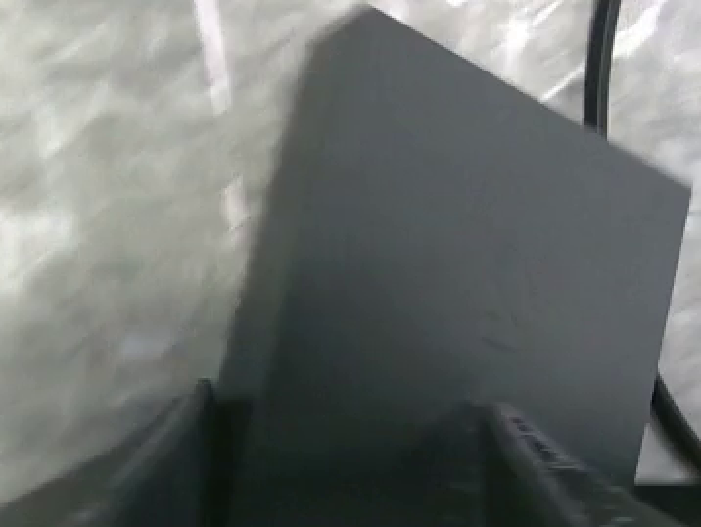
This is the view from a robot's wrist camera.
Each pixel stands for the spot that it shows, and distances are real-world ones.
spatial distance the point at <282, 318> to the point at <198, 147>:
44 millimeters
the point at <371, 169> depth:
157 millimeters
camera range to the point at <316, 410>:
145 millimeters
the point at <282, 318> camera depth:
146 millimeters
